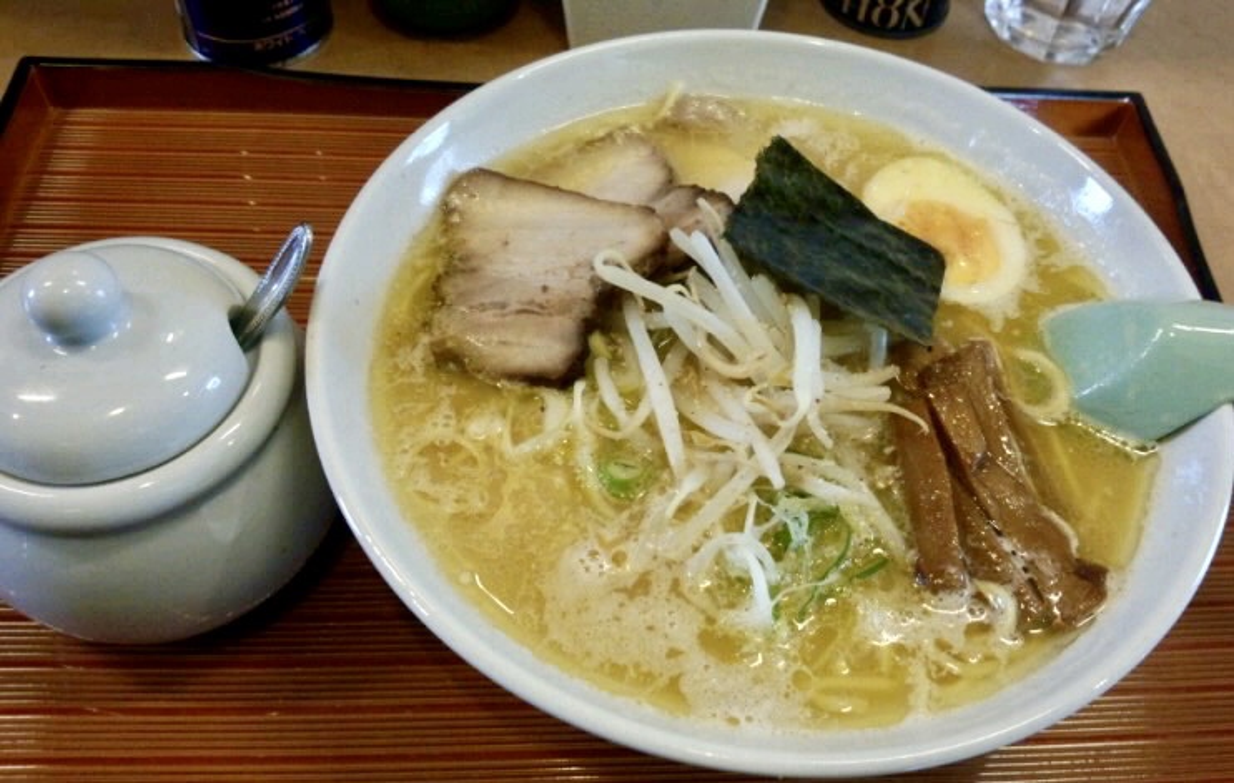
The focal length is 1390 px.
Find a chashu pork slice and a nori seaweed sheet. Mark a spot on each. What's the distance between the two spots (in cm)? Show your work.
Chashu pork slice: pixel (529, 273), depth ≈ 36.7 cm
Nori seaweed sheet: pixel (834, 245), depth ≈ 36.5 cm
Difference across the image ≈ 8.0 cm
Depth difference = 36.7 - 36.5 = 0.2 cm
Straight-line distance = √(difference across the image² + depth difference²) = √(8.0² + 0.2²) = 8.0 cm
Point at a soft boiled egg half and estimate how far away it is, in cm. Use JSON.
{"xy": [953, 225], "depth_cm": 40.8}
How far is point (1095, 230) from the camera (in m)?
0.41
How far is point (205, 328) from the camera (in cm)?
30.4
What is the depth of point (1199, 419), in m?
0.35
